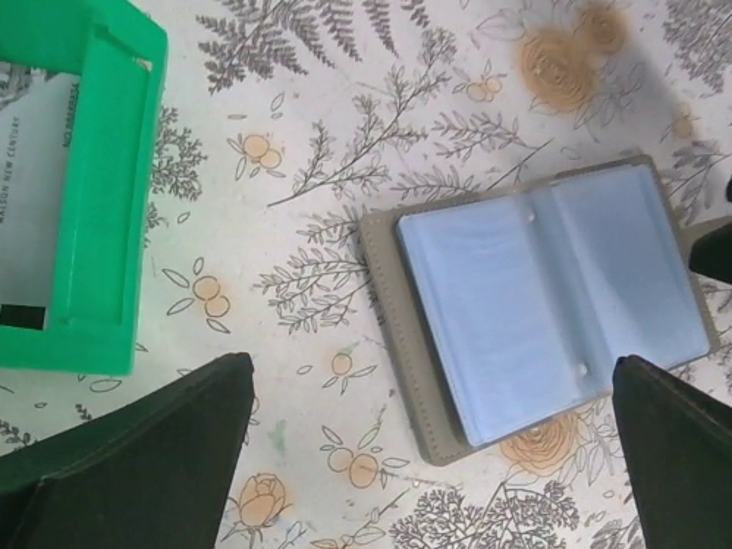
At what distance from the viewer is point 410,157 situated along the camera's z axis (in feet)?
0.910

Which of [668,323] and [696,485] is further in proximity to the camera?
[668,323]

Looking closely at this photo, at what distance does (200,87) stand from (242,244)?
6.6cm

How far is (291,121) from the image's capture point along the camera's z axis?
268 mm

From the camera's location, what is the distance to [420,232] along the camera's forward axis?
0.825 ft

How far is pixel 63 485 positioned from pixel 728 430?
0.093 meters

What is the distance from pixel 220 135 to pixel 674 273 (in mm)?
210

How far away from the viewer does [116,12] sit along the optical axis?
212 mm

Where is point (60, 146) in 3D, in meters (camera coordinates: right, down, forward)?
(-0.106, -0.045, 0.237)

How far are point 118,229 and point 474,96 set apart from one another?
0.549 feet

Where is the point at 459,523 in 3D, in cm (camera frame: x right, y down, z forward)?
(3.8, 10.0, 24.8)

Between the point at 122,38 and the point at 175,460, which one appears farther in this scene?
the point at 122,38

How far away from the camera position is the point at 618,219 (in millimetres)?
278

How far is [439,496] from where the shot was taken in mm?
249

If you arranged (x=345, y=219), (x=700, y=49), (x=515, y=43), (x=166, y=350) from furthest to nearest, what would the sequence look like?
(x=700, y=49)
(x=515, y=43)
(x=345, y=219)
(x=166, y=350)

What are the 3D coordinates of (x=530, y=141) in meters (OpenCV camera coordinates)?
(0.078, -0.063, 0.294)

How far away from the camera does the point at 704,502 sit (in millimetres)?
94

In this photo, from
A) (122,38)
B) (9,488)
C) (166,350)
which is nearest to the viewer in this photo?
(9,488)

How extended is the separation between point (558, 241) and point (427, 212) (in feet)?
0.201

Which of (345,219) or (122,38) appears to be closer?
(122,38)

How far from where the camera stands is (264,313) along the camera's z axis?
24.9 cm

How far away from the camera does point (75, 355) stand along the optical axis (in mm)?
190

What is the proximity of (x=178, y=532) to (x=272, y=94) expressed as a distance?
0.197 m
